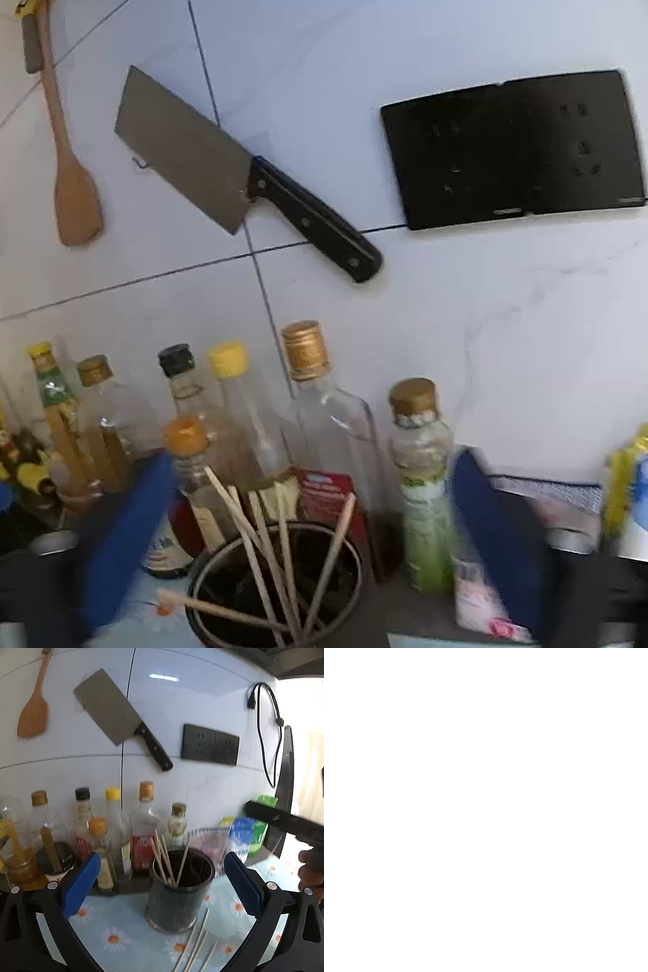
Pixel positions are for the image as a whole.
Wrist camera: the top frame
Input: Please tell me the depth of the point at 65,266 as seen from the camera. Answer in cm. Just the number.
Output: 49.8
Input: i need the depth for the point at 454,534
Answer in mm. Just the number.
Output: 296
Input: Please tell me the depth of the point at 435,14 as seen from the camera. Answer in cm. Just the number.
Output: 23.4
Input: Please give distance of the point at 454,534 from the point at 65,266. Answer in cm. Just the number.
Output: 54.1
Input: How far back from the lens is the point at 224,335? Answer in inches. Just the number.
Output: 16.3
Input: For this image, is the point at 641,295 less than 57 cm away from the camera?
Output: yes
